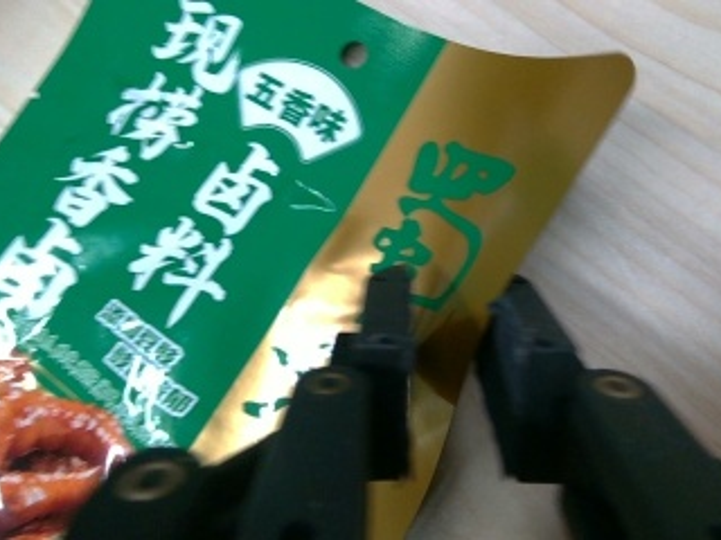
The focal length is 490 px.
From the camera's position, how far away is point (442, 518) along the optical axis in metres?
0.112

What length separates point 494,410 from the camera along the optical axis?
0.081 m

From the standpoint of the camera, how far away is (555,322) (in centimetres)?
7.6

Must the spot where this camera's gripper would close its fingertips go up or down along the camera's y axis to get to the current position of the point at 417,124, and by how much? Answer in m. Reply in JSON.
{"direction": "up", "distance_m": 0.038}

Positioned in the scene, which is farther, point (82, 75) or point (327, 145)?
point (82, 75)

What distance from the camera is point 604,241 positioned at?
0.116m

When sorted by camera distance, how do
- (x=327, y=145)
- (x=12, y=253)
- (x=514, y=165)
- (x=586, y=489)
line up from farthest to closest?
(x=12, y=253)
(x=327, y=145)
(x=514, y=165)
(x=586, y=489)

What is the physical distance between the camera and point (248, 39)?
129 millimetres

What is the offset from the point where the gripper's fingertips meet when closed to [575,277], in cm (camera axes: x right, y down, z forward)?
(3.6, -0.5, 0.5)

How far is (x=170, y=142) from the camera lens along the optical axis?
128mm

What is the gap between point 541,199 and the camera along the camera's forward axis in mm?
88

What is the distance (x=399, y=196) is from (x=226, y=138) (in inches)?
1.96

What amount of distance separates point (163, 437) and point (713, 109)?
15.0 centimetres

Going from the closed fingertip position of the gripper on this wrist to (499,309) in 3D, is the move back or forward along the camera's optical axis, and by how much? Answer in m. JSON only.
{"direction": "back", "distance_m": 0.027}

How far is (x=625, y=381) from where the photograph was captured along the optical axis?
0.066m

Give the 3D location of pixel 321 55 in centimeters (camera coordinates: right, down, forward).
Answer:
(-0.9, -5.2, 12.0)

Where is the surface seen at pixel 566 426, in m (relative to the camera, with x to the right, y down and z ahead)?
(0.030, 0.023, 0.069)

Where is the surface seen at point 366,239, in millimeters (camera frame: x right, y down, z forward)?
(1, -6, 102)

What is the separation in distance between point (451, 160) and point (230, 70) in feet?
0.222

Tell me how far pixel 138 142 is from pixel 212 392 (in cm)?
6.9

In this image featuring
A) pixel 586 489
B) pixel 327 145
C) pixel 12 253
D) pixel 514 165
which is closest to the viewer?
pixel 586 489

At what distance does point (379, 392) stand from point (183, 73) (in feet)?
0.348

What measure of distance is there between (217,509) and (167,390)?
2.20 inches

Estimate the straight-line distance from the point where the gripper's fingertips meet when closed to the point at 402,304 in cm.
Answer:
3.1

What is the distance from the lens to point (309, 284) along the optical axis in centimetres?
10.5

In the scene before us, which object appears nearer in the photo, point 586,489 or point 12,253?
point 586,489
